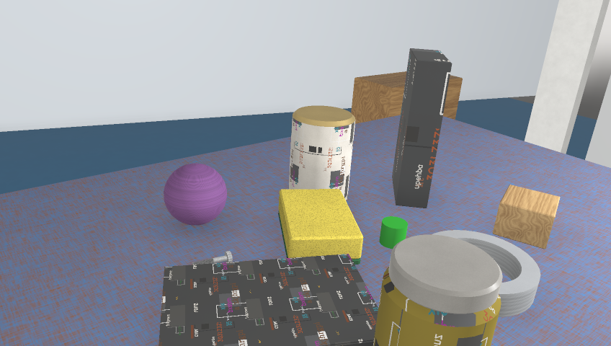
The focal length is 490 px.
Work out how far the box at [420, 126] is from the camera's viewpoint. Reply in plain English.
Answer:
Along the camera's viewing axis, the box at [420, 126] is 566 millimeters out.
does the jar at [438, 294] exceed 600 millimeters in distance from the camera
Answer:
Nope.
From this vantage point, how far off is the block at [526, 215]? Reply in plain English.
Answer:
The picture puts the block at [526, 215] at a depth of 529 millimeters.
is the cylinder at [393, 231] further away than 200 millimeters from cam
Answer:
Yep.
